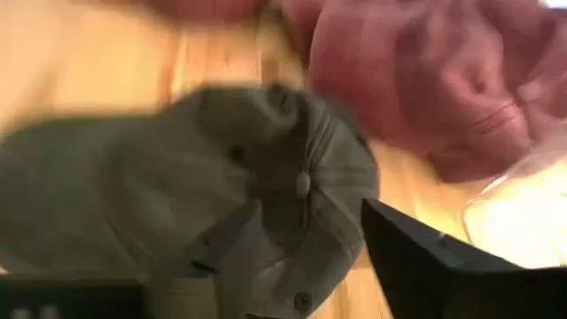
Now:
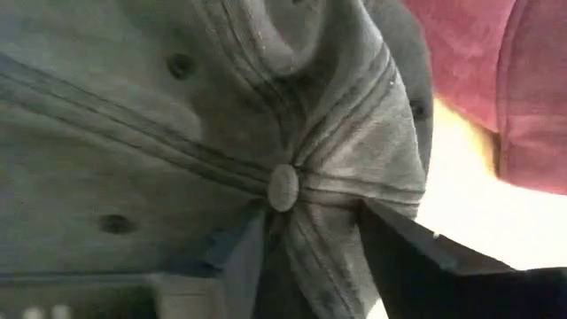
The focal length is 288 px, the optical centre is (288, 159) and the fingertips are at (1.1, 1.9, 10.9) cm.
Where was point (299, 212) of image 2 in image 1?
[315, 192]
